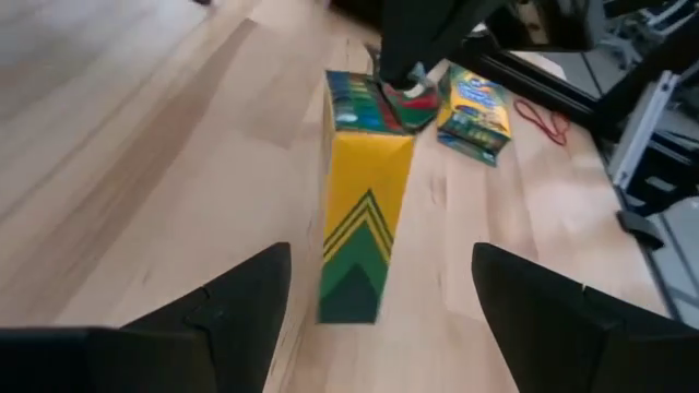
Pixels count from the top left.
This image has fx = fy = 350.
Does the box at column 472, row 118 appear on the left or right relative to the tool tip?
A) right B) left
A

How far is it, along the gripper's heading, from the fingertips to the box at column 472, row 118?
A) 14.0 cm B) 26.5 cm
B

